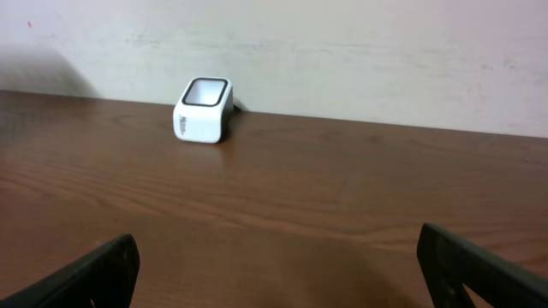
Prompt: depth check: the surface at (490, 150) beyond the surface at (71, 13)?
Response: no

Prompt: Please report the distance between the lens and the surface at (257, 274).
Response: 11 inches

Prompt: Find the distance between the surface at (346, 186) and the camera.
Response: 16 inches

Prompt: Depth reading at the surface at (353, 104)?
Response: 23 inches

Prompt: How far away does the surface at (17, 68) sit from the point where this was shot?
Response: 27 inches

